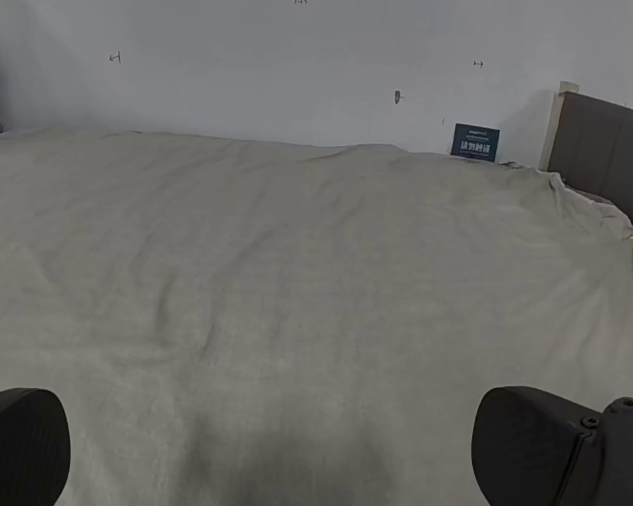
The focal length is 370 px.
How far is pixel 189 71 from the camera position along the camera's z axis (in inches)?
41.92

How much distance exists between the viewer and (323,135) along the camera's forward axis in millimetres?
1184

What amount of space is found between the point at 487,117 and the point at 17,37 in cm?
181.6

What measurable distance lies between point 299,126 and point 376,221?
0.642 metres

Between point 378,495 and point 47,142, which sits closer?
point 378,495

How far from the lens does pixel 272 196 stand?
71.0 centimetres

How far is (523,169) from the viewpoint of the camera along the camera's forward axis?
1109 millimetres

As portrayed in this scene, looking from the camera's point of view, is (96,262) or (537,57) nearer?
(96,262)

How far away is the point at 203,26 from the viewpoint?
99.1 cm

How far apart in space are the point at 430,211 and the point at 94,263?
607 mm

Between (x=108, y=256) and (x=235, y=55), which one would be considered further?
(x=235, y=55)

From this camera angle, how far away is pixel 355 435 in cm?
30.6

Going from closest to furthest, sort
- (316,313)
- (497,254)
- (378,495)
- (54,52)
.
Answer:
(378,495) < (316,313) < (497,254) < (54,52)

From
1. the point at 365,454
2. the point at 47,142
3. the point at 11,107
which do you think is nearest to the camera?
the point at 365,454

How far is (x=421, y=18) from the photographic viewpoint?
0.991 meters

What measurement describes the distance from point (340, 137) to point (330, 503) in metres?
1.107

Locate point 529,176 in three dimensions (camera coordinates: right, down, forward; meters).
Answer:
(0.672, -0.220, 1.027)

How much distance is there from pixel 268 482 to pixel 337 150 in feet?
3.107

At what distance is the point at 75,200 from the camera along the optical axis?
1.937 ft

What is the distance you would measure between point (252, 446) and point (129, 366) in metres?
0.144

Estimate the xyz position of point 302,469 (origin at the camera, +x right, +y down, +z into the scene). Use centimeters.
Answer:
(-0.7, 17.8, 27.2)

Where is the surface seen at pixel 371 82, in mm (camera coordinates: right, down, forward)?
(188, -543, 1098)

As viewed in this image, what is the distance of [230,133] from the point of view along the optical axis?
1.174m
